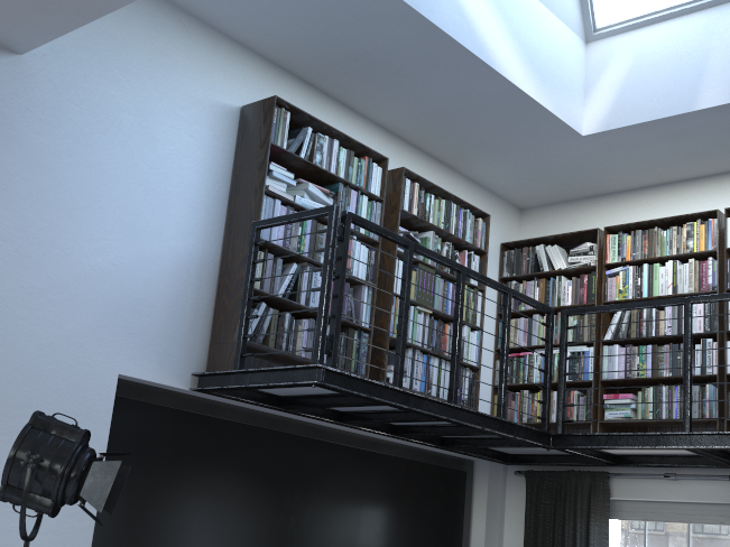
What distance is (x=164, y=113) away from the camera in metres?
5.46

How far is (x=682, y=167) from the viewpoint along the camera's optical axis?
710cm

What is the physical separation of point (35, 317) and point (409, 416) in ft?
7.34

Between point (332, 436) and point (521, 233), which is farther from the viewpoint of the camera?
point (521, 233)

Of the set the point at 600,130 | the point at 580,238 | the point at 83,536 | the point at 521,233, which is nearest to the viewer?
the point at 83,536

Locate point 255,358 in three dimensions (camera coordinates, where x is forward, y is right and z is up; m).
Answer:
(5.74, -0.64, -0.49)

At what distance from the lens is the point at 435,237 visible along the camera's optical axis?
6.78 metres

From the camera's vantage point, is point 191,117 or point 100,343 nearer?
point 100,343

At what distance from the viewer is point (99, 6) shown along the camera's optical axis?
14.2ft

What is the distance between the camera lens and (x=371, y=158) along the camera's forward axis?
6465 mm

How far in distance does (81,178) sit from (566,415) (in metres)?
3.88

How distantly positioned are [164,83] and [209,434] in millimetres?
1968

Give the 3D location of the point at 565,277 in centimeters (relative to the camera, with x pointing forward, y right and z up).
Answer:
(751, 152, -3)

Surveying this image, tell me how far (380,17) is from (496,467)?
3.63 metres

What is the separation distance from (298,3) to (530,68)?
5.41ft

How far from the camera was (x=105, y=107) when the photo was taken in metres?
5.17

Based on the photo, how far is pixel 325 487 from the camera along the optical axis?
6.26m

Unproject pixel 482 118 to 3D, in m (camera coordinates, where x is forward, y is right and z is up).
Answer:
(6.63, 0.78, 1.03)

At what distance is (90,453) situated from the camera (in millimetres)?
3968

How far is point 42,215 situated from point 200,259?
38.9 inches

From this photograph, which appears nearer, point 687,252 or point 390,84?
point 390,84

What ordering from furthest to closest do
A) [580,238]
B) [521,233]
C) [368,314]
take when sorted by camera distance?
[521,233] → [580,238] → [368,314]

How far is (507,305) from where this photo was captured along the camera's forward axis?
618 centimetres
